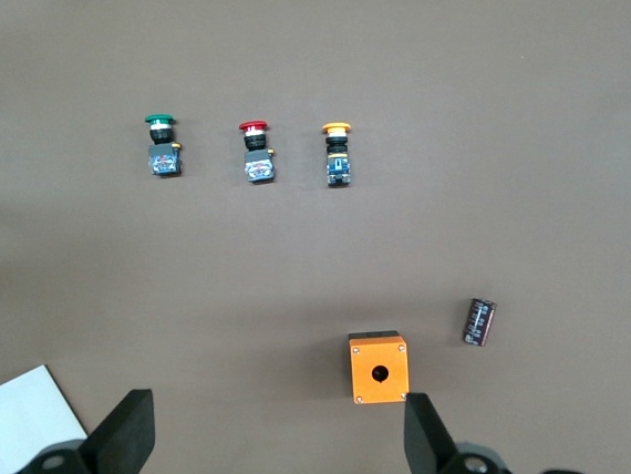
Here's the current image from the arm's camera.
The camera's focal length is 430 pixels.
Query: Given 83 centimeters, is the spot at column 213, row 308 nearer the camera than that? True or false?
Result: True.
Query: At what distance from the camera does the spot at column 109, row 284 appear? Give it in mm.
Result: 616 millimeters.
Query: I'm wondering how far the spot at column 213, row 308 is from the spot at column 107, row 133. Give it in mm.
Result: 290 millimeters.
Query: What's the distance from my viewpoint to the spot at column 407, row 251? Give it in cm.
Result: 60.8 centimeters.
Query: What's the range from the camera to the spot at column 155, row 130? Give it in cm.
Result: 57.5 centimeters.
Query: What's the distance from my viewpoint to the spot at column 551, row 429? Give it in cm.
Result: 61.7 centimeters.
